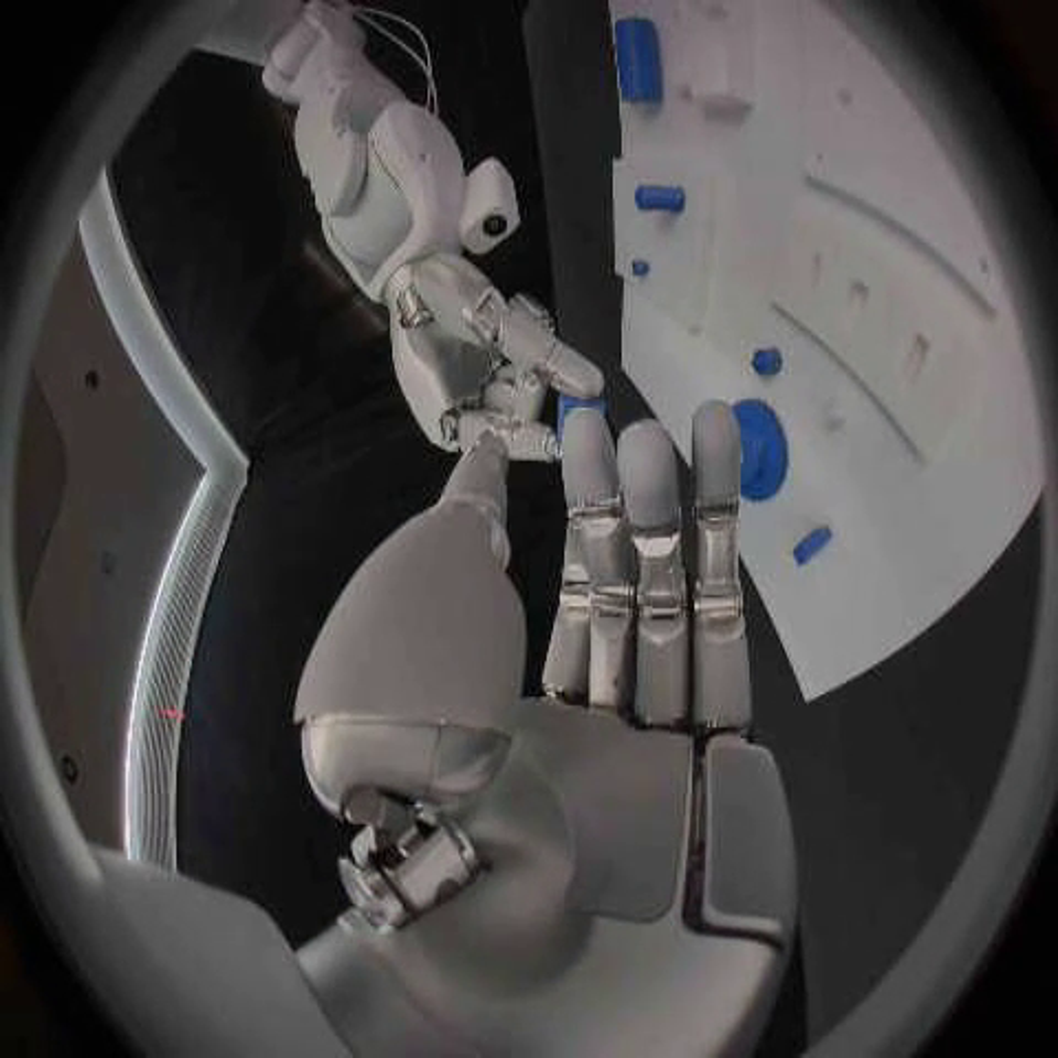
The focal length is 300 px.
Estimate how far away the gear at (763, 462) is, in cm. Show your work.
Actual size ≈ 5.7 cm
Endpoints: (757, 400), (767, 499)
Size in the image = √((767 − 757)² + (499 − 400)²) = 100 px
Depth = focal length × actual size ÷ size in the image = 300 × 5.7 ÷ 100 = 17.1 cm
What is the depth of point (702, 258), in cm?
16.6
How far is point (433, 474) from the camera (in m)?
0.989
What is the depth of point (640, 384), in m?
0.345
